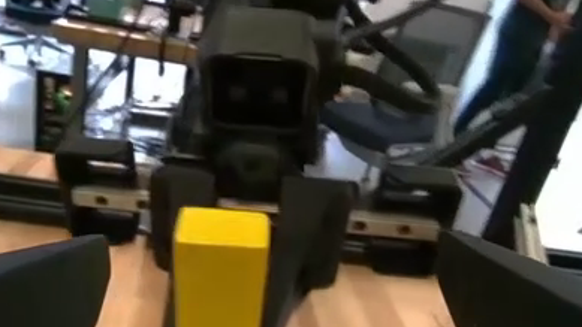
Need the closer of the spot at (106,103) and the spot at (223,142) to the camera. The spot at (223,142).
What is the depth value of the spot at (100,11)? 1.85 m.
Tell me which of the spot at (78,272) and the spot at (51,133) sits nearer to the lens. The spot at (78,272).
What's the 3D distance the spot at (100,11) to the spot at (223,142)? 1.88 m.
How far does the camera sit from the spot at (54,105)? 2.23 m.
Is the spot at (358,223) out past 0.16 m from the camera? Yep.
